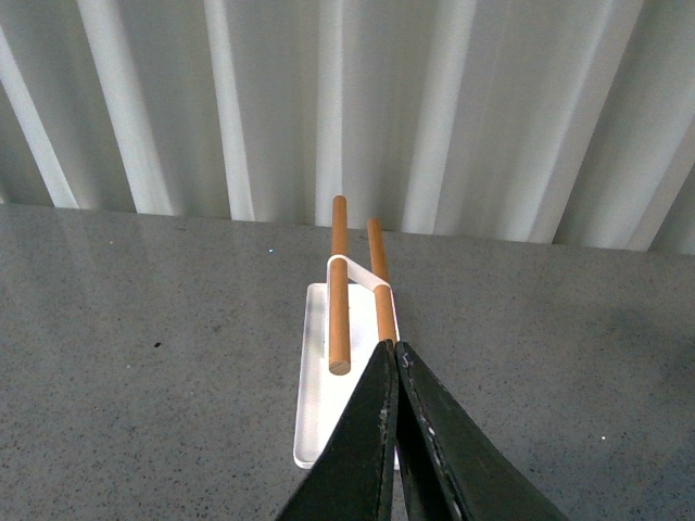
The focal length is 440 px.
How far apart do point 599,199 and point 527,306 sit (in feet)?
0.827

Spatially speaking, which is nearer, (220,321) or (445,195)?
(220,321)

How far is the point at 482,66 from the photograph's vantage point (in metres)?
0.541

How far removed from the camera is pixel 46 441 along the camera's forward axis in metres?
0.369

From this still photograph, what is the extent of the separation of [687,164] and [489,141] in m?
0.280

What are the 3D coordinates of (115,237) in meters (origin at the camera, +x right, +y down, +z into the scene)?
(-0.345, -0.044, 0.641)

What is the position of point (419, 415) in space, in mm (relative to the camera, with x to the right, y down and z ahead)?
(12, 25, 74)

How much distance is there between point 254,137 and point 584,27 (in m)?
0.438

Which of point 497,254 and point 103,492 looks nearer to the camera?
point 103,492

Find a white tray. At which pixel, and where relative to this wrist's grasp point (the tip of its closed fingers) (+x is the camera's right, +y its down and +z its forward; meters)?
(315, 401), offset (-0.039, 0.107, 0.312)

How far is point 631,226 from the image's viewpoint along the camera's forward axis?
2.169 ft

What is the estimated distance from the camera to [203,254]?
2.015 feet

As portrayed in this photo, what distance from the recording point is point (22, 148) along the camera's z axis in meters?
0.686

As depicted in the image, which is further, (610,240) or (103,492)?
(610,240)

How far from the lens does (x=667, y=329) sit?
53.4 centimetres

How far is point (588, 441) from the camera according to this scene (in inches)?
15.60

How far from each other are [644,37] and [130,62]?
2.160 feet

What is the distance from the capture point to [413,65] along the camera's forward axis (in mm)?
560
